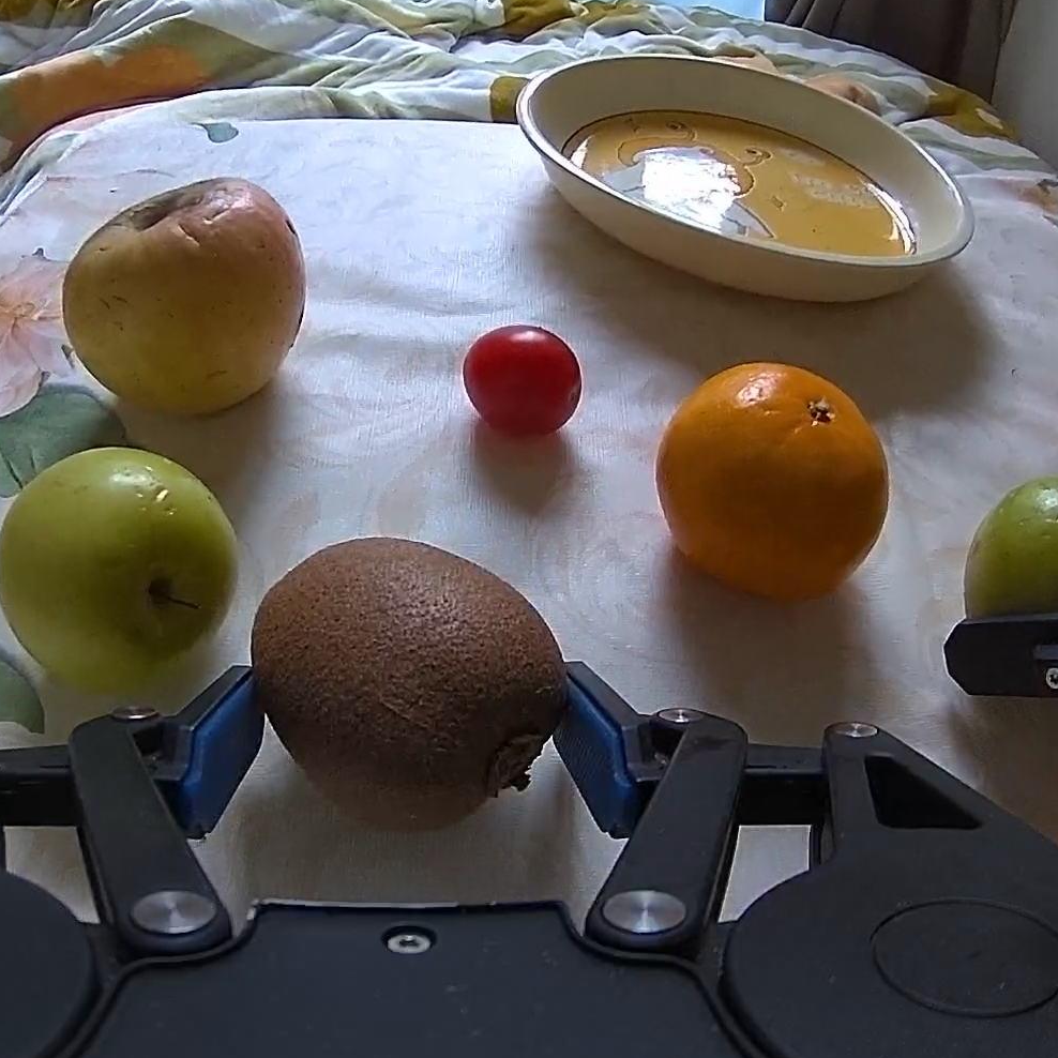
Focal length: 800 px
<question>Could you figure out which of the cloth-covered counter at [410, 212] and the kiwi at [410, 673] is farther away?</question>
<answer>The cloth-covered counter.</answer>
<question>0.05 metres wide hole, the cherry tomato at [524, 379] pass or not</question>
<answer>Yes.</answer>
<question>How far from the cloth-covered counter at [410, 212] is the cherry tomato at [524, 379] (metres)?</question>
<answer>0.129 metres.</answer>
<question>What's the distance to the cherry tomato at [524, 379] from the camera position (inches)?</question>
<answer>8.1 inches.</answer>
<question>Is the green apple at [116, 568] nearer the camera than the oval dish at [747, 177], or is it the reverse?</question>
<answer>The green apple.</answer>
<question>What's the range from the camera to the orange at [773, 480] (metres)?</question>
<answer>0.156 metres.</answer>
